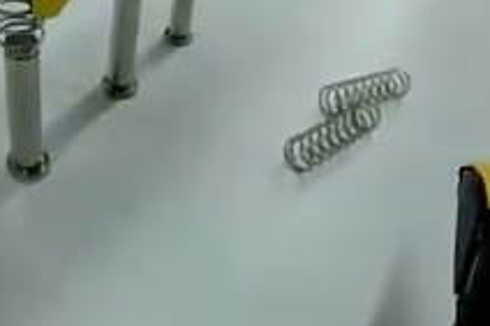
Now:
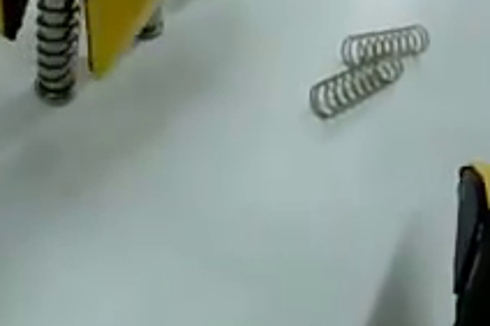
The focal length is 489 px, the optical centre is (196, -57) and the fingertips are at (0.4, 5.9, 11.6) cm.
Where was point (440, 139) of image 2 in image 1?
[423, 181]
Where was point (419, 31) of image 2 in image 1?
[399, 74]
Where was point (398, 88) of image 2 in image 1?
[378, 134]
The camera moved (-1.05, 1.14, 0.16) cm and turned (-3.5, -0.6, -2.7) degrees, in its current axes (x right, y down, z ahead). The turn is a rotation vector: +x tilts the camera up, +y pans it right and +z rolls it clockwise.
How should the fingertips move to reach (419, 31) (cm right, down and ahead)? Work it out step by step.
In image 1: (399, 74)
Lens distortion: too large to triangulate
Estimated depth ≈ 24.7 cm
Right of the camera ≈ 12.3 cm
Down from the camera ≈ 4.8 cm
Offset = (right, down, depth) − fingertips = (12.3, 4.8, 24.7) − (0.4, 5.9, 11.6) = (11.9, -1.1, 13.1) cm
Between the fingers? no
